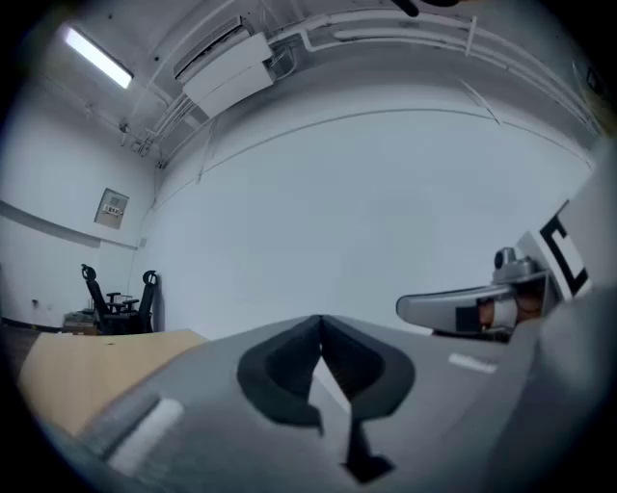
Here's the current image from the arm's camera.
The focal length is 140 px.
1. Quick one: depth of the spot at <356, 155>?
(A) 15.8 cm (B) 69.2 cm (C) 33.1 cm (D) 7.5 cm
(B)
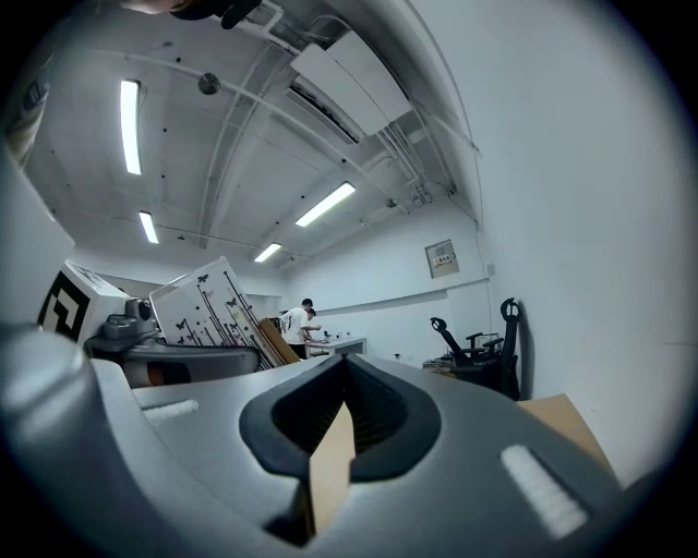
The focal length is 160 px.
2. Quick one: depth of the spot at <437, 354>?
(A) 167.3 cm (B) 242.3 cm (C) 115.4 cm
(B)
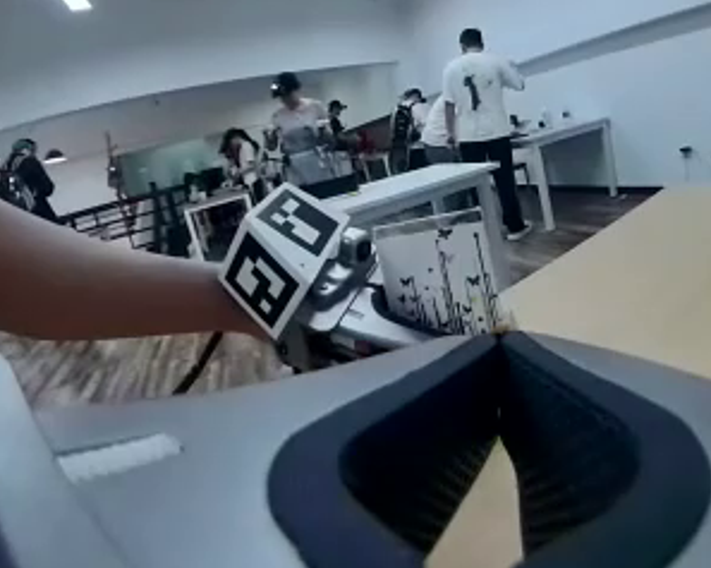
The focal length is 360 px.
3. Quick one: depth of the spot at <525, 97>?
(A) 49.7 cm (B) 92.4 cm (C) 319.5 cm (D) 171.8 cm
(C)
